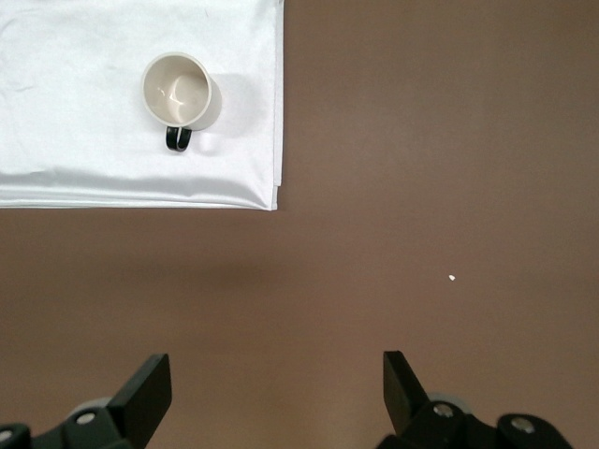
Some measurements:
Query: is the surface at (555, 434) more distant from the lens than the mug seen at (180, 91)
[A] Yes
[B] No
Result: B
Query: How far off is the table seen at (422, 140) from whoever took this picture?
[A] 21.8 inches
[B] 13.5 inches
Result: A
Query: The surface at (315, 201) is how far from the camera?
[A] 11.9 inches
[B] 22.5 inches
Result: B
Query: Where along the depth axis is the surface at (307, 191), counting from the camera?
[A] 22.4 inches
[B] 36.5 inches
Result: A
Query: How far into the scene is the surface at (137, 393), counting from the camera?
[A] 2.1 inches
[B] 4.7 inches
Result: B
Query: Where along the depth axis is the surface at (548, 351), counting from the camera?
[A] 16.7 inches
[B] 23.4 inches
[C] 11.9 inches
Result: B
